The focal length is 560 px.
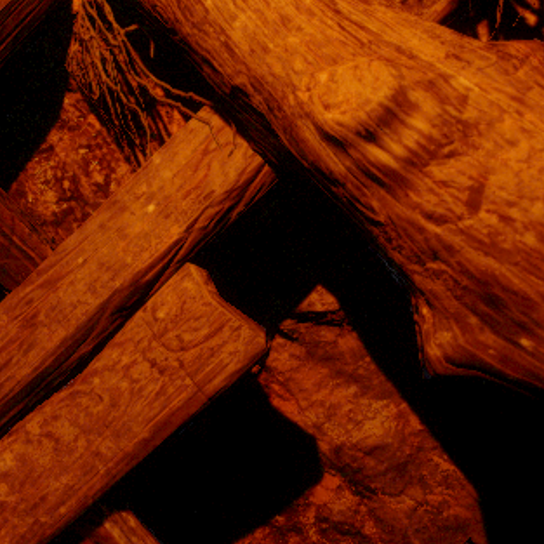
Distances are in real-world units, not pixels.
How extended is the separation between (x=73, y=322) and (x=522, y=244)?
0.88 metres

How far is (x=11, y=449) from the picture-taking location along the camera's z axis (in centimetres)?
114

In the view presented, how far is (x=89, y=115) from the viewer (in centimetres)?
163

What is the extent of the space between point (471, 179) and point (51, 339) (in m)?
0.90

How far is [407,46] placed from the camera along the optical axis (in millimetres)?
920

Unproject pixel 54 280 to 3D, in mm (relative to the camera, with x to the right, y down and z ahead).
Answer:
(-512, 21, 1237)

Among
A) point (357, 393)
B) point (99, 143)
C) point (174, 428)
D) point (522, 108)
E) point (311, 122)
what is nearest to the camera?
point (522, 108)

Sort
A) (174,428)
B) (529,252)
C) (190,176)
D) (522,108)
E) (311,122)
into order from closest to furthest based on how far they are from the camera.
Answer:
(529,252)
(522,108)
(311,122)
(174,428)
(190,176)

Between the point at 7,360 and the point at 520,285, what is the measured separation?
1.03m

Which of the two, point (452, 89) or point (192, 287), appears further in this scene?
point (192, 287)

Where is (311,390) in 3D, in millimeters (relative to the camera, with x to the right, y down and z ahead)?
(96, 321, 1536)

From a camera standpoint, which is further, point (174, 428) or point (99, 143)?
point (99, 143)

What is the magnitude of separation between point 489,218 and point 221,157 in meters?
0.62

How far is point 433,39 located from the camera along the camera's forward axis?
91 centimetres

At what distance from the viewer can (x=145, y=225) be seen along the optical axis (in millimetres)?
1225

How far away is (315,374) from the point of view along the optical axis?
154cm

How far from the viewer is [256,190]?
1.22 meters

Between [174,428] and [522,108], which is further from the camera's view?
[174,428]

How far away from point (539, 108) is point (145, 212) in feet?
2.52

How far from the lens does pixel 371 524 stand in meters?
1.46

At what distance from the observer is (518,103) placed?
0.84m

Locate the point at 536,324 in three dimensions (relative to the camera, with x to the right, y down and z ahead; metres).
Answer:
(0.33, 0.07, 0.78)

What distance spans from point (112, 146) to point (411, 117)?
1.09m
